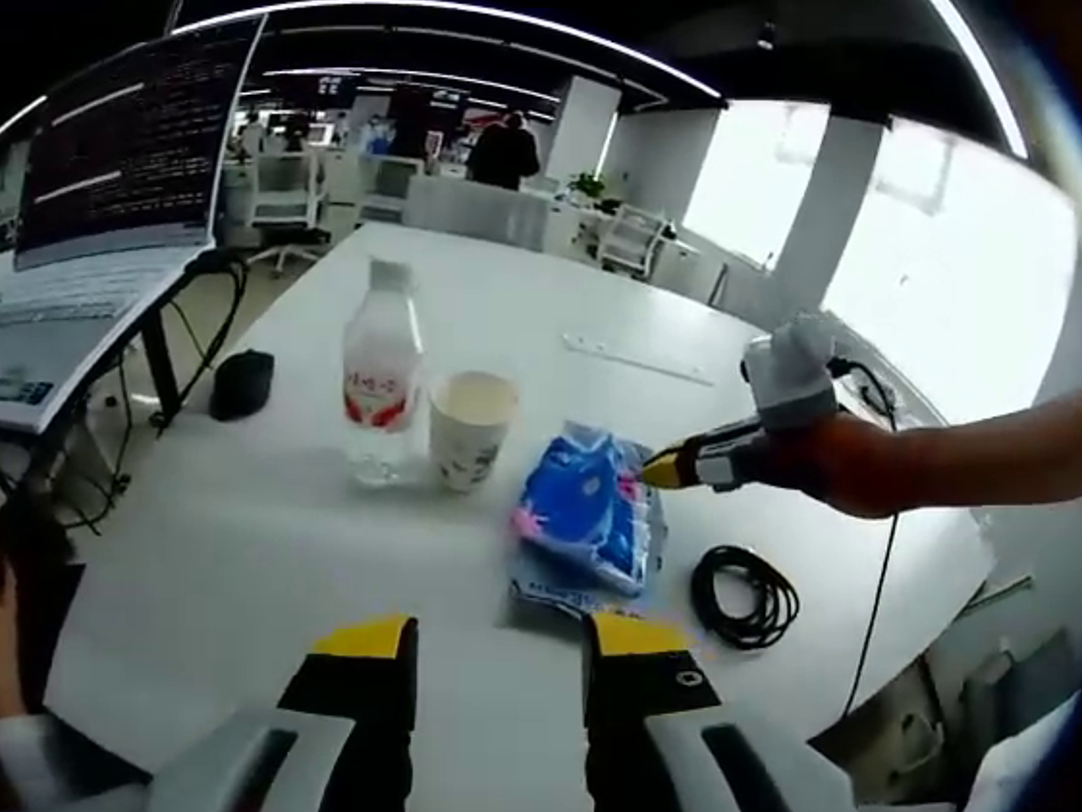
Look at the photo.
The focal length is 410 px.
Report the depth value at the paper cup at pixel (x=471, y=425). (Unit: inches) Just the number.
10.7
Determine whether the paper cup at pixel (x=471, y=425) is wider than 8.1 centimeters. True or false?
False.
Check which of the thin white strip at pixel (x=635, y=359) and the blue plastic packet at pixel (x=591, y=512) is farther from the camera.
thin white strip
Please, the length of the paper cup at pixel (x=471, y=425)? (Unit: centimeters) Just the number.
9.3
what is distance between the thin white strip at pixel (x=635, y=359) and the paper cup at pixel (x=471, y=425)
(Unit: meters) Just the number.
0.450
